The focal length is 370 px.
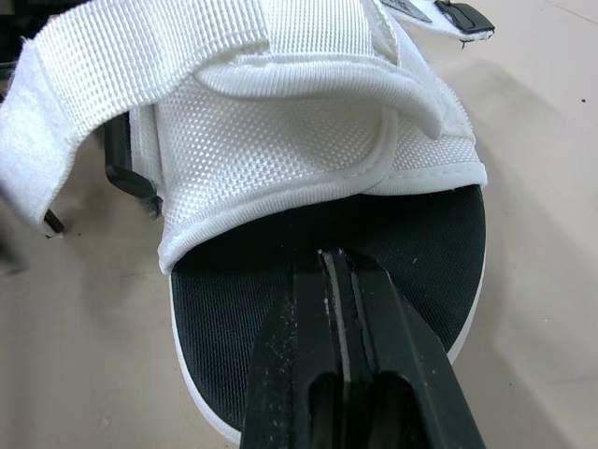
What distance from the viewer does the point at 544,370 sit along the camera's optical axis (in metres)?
0.104

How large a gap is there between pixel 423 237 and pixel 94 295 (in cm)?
10.4

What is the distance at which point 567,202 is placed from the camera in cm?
14.0

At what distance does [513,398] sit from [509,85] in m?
0.153

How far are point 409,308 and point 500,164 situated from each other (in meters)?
0.116

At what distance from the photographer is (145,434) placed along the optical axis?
3.67 inches

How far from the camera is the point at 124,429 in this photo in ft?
0.310

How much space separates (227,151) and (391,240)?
0.050 m

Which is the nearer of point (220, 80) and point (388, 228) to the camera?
point (220, 80)

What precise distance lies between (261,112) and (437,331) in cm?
6.7

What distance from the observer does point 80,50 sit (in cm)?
7.6

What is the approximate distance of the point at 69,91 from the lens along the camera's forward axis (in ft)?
0.257

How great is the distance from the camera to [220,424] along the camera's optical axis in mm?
82

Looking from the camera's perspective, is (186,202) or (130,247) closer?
(186,202)

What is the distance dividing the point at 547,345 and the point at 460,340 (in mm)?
40

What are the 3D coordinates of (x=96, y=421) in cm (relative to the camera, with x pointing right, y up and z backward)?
(-5.5, -5.3, -9.7)

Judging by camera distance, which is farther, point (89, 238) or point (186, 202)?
point (89, 238)

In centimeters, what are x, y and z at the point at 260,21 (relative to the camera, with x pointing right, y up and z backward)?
(-0.8, 3.9, -7.0)

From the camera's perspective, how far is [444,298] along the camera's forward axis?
9.4 centimetres

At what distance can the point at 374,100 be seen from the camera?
3.09 inches

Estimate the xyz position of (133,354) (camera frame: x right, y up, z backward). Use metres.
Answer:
(-0.049, -0.038, -0.106)
